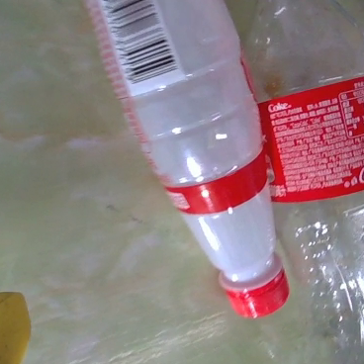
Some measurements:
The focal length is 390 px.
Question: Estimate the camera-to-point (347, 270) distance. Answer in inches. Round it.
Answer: 7 inches

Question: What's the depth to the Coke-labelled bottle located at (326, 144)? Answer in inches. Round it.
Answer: 6 inches

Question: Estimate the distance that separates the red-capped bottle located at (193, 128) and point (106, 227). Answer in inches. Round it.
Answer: 3 inches

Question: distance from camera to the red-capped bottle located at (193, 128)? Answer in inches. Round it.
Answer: 6 inches

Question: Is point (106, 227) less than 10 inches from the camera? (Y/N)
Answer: Y

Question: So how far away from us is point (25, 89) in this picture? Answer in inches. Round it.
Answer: 6 inches

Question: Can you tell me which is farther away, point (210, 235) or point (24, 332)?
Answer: point (210, 235)

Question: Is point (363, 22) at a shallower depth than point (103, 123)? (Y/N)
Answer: N

